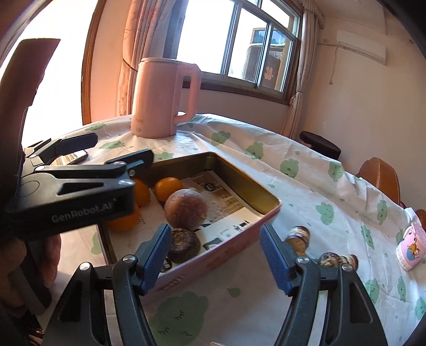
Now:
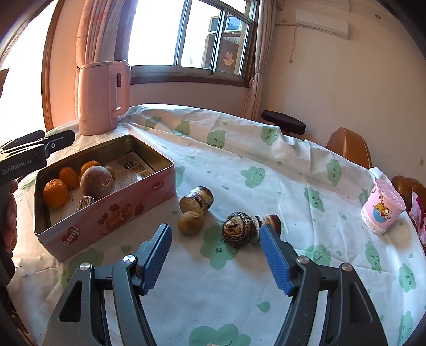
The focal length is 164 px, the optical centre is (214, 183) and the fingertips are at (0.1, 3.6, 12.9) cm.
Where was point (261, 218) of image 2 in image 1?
[348, 259]
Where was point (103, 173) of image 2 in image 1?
[202, 202]
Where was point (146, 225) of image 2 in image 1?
[250, 264]
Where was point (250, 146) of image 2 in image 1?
[320, 181]
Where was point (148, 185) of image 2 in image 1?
[261, 224]
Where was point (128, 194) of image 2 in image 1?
[246, 236]
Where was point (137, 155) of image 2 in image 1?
[218, 177]
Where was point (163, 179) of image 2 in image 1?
[271, 219]
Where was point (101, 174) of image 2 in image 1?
[200, 203]
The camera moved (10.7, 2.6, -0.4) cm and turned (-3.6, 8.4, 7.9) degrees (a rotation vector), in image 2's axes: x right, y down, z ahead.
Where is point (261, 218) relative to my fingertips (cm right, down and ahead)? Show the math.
In image 1: (348, 259)
Lens distortion: too large to triangulate
Depth by eye: about 17.0 cm
Right of the camera: about 5.1 cm
Down from the camera: about 3.9 cm
From the fingertips = (right, down, depth) - fingertips = (5.1, 3.9, 17.0) - (0.1, 3.6, 12.9) = (5.0, 0.3, 4.1) cm
If I closed now, would that point be between the fingertips? no
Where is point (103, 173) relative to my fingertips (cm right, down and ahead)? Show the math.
In image 1: (202, 202)
Lens distortion: too large to triangulate
Depth by eye: about 17.6 cm
Right of the camera: about -14.4 cm
Down from the camera: about -1.3 cm
From the fingertips = (right, down, depth) - fingertips = (-14.4, -1.3, 17.6) - (0.1, 3.6, 12.9) = (-14.5, -4.9, 4.7) cm
If I closed now, would that point be between the fingertips? no
